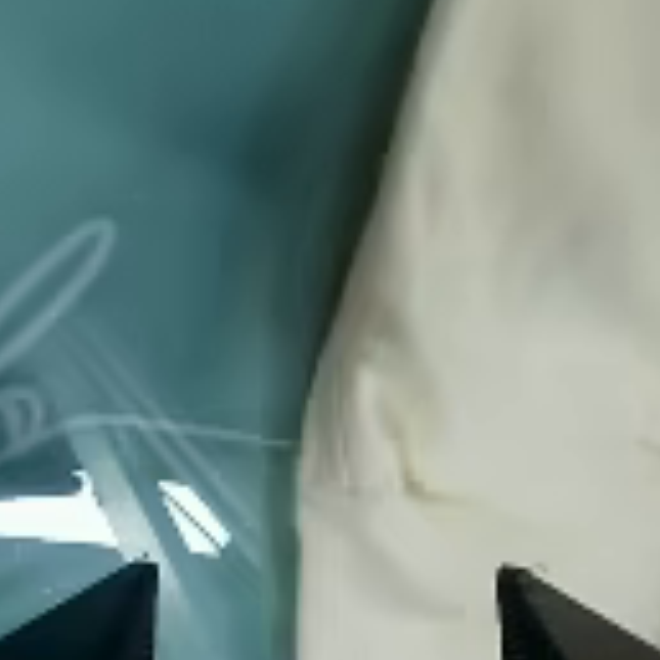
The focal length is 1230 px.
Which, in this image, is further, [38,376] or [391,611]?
[391,611]

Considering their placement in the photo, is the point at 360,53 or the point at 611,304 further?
the point at 611,304

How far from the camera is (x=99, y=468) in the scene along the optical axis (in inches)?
7.17

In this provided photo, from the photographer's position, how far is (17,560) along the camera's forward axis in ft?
0.596

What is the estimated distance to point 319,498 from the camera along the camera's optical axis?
0.714ft

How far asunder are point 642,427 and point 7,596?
15.3cm

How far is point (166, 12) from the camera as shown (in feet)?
0.490

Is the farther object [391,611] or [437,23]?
[391,611]

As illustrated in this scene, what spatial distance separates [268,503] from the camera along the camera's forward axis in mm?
211

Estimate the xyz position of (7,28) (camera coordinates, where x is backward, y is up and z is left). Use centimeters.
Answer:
(-13.9, 3.3, 3.6)

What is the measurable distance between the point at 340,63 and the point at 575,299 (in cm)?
8.4

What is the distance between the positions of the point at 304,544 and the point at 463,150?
0.253ft

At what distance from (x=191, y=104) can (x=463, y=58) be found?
0.047 m

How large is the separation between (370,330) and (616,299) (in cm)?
6.4

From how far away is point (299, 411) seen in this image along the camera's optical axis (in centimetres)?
20.3

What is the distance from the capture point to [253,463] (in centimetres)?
20.3

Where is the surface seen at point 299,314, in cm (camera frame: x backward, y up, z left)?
(-19.2, 0.2, 0.5)

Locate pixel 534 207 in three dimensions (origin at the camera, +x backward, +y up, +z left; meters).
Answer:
(-0.214, 0.021, -0.035)

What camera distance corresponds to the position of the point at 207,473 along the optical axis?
197mm

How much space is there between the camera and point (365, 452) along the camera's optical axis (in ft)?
0.700
